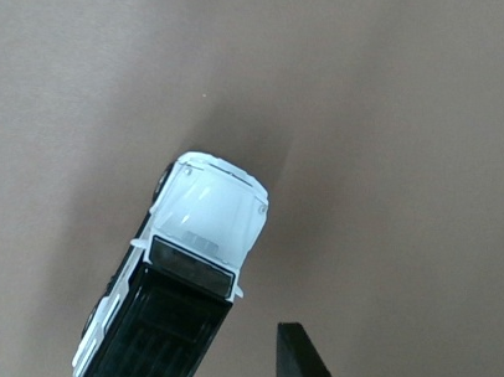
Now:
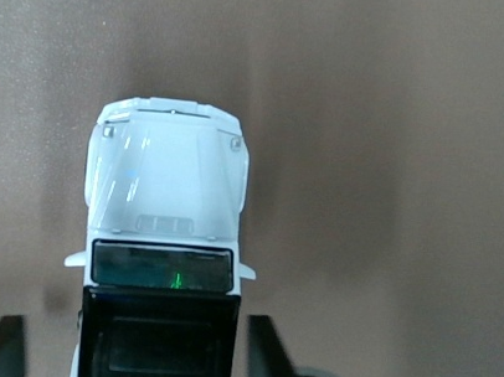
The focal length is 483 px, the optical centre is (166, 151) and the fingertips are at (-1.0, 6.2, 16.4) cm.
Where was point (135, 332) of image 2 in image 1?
[163, 301]
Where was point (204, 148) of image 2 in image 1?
[242, 205]
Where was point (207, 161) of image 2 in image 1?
[241, 214]
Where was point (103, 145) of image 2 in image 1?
[181, 178]
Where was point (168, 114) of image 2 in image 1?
[227, 174]
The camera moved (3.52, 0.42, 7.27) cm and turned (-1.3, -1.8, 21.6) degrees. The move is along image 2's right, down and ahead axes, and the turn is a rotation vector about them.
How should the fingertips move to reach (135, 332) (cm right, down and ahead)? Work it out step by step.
Same point in image 1: (163, 301)
Lens distortion: small
With the camera's turn undone = (163, 301) rotated by (1.3, 1.8, -21.6) degrees = (231, 277)
Disparity in x = 231 - 135 = 96 px
Pixels from centre = 231 - 166 = 65 px
Depth = (focal length * move right - pixels from centre * move ahead) / disparity = (483 * 3.52 - 65 * 7.27) / 96 = (1700.16 - 472.55) / 96 = 1227.61 / 96 = 12.8 cm
Right of the camera = (x - centre x) * depth / focal length = (135 - 166) * 12.8 / 483 = -0.8 cm
Down from the camera = (y - centre y) * depth / focal length = (332 - 151) * 12.8 / 483 = 4.8 cm
Offset = (right, down, depth) - fingertips = (-0.8, 4.8, 12.8) - (-1.0, 6.2, 16.4) = (0.2, -1.4, -3.6) cm
Between the fingers? maybe
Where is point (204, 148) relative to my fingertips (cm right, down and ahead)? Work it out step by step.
Same point in image 1: (242, 205)
Lens distortion: small
With the camera's turn undone = (242, 205) rotated by (1.3, 1.8, -21.6) degrees = (270, 160)
Disparity in x = 270 - 204 = 66 px
Pixels from centre = 270 - 166 = 104 px
Depth = (focal length * move right - pixels from centre * move ahead) / disparity = (483 * 3.52 - 104 * 7.27) / 66 = (1700.16 - 756.08) / 66 = 944.08 / 66 = 14.3 cm
Right of the camera = (x - centre x) * depth / focal length = (204 - 166) * 14.3 / 483 = 1.1 cm
Down from the camera = (y - centre y) * depth / focal length = (148 - 151) * 14.3 / 483 = -0.1 cm
Offset = (right, down, depth) - fingertips = (1.1, -0.1, 14.3) - (-1.0, 6.2, 16.4) = (2.1, -6.3, -2.1) cm
Between the fingers? no
